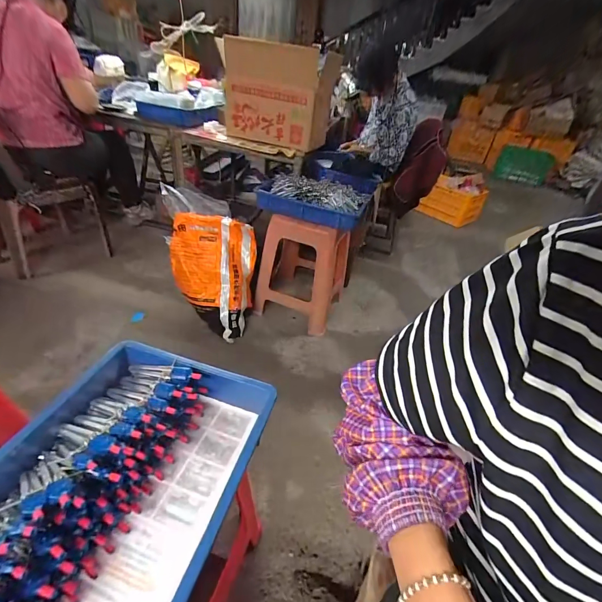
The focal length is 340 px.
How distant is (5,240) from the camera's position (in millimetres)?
1503

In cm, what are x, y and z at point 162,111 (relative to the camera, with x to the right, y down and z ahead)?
(-55.6, -75.8, 137.4)

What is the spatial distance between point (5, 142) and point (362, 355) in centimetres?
160.1

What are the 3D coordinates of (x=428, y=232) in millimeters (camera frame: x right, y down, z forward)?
(868, -465, 2310)

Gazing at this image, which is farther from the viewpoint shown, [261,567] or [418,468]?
[261,567]

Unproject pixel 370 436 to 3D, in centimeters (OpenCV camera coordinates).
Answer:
(6.6, 12.7, 31.1)

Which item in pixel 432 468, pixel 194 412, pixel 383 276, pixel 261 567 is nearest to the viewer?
pixel 432 468

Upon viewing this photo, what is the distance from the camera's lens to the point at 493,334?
0.216 metres

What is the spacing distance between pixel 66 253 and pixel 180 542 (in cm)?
164.0

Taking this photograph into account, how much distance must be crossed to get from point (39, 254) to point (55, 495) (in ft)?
5.251

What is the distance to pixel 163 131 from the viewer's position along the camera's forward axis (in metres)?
1.455

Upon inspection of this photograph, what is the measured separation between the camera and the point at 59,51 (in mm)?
1157

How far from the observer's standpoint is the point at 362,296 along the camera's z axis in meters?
1.642

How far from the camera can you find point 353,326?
5.035ft

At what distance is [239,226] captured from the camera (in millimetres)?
1307

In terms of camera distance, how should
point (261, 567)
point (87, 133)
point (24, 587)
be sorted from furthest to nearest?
point (87, 133) → point (261, 567) → point (24, 587)

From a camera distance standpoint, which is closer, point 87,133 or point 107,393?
point 107,393

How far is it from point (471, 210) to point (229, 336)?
206.8 cm

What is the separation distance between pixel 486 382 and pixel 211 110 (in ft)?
5.495

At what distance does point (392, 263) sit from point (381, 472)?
2.002 meters

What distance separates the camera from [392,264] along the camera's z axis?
7.129 ft

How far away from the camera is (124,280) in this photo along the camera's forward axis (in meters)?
1.663

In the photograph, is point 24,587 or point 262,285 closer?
point 24,587
